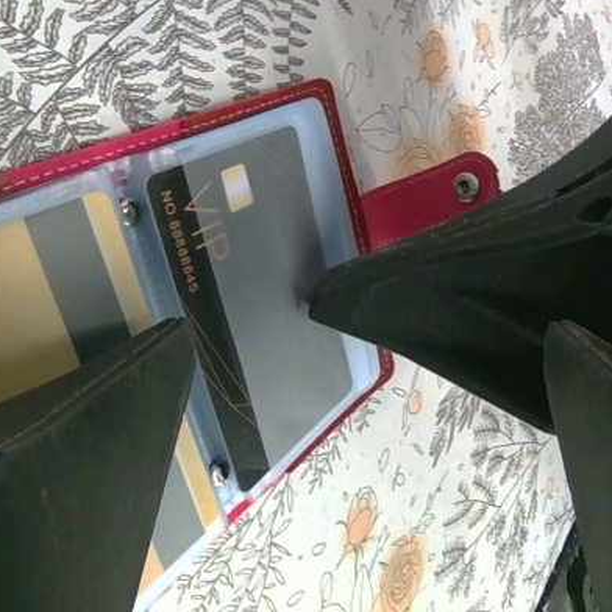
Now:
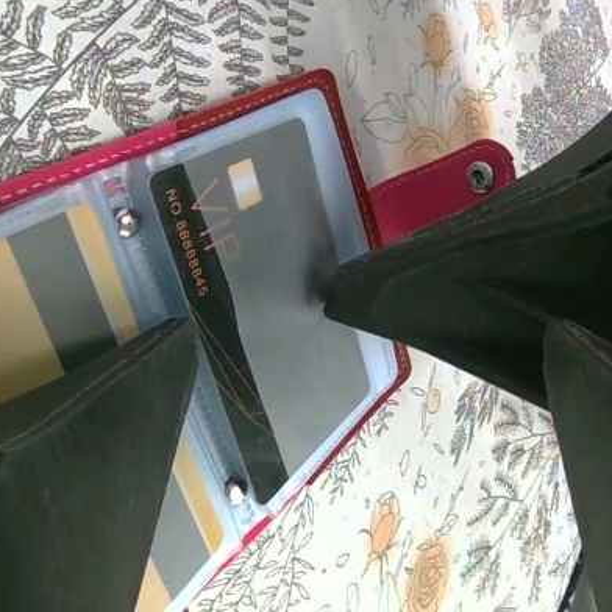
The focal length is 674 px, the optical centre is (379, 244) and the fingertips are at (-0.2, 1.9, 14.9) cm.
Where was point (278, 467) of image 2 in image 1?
[260, 456]
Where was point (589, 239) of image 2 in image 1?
[561, 257]
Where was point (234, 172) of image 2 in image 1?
[227, 176]
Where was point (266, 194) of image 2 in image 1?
[257, 198]
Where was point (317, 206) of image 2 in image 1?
[306, 212]
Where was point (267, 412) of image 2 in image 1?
[252, 404]
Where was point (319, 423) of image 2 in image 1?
[301, 417]
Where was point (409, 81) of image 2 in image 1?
[405, 94]
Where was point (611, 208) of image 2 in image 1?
[582, 228]
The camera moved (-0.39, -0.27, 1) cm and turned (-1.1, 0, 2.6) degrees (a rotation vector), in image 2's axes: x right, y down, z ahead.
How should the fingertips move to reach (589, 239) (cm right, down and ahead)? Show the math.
In image 1: (561, 257)
Lens distortion: small
With the camera's turn undone = (561, 257) rotated by (1.1, 0, -2.6) degrees = (561, 236)
Shift in x = 561 − 589 = -28 px
Pixels from centre = 561 − 379 = 182 px
Depth = (focal length × move right − pixels from centre × move ahead) / shift = (674 × (-0.39) − 182 × 1) / (-28) = (-262.86 − 182) / (-28) = -444.86 / (-28) = 15.9 cm
Right of the camera = (x − centre x) × depth / focal length = (589 − 379) × 15.9 / 674 = 5.0 cm
Down from the camera = (y − centre y) × depth / focal length = (239 − 244) × 15.9 / 674 = -0.1 cm
From the fingertips = (right, down, depth) − fingertips = (5.0, -0.1, 15.9) − (-0.2, 1.9, 14.9) = (5.2, -2.0, 1.0) cm
Between the fingers? no
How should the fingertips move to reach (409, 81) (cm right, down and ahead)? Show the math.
In image 1: (405, 94)
Lens distortion: small, but the parallax is too slight for a reliable depth
Estimated depth ≈ 23.7 cm
Right of the camera = (x − centre x) × depth / focal length = (409 − 379) × 23.7 / 674 = 1.1 cm
Down from the camera = (y − centre y) × depth / focal length = (81 − 244) × 23.7 / 674 = -5.7 cm
From the fingertips = (right, down, depth) − fingertips = (1.1, -5.7, 23.7) − (-0.2, 1.9, 14.9) = (1.3, -7.6, 8.8) cm
Between the fingers? no
